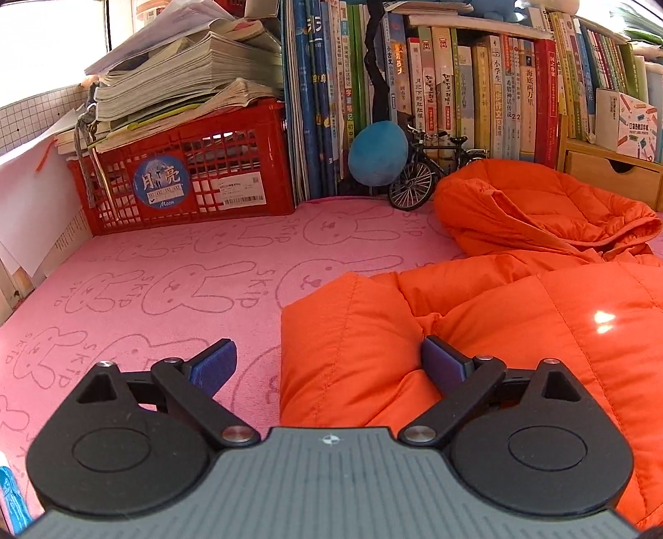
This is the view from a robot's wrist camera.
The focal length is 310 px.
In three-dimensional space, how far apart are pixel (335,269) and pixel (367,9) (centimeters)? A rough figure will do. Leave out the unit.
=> 30
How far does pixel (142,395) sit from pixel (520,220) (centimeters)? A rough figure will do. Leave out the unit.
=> 24
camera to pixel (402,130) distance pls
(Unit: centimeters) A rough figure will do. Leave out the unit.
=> 31
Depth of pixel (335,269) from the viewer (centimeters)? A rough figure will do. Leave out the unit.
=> 25
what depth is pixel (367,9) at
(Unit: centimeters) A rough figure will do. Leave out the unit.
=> 26
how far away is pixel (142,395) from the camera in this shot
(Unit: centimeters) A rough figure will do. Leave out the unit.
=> 8
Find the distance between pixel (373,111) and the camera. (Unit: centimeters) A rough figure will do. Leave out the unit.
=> 31
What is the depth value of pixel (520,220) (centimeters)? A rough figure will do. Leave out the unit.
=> 19
